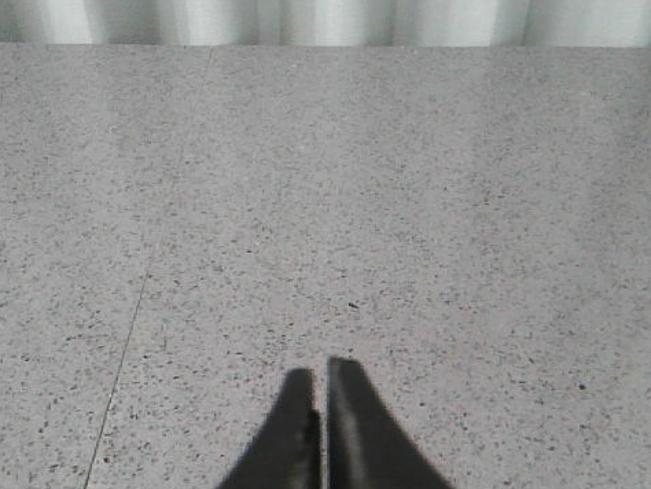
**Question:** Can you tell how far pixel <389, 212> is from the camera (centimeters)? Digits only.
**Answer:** 46

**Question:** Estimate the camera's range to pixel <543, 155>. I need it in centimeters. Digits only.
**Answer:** 52

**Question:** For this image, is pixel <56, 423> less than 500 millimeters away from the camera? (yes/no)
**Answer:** Yes

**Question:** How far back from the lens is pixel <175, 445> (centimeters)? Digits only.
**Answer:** 32

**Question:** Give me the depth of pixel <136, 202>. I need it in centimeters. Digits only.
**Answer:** 46

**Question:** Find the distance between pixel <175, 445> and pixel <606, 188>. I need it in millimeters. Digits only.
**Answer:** 347

